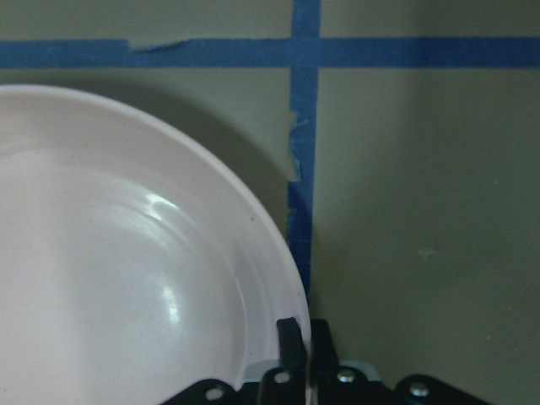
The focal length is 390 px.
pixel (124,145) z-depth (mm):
148
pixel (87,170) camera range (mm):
157
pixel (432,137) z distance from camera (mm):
143
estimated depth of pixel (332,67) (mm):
139
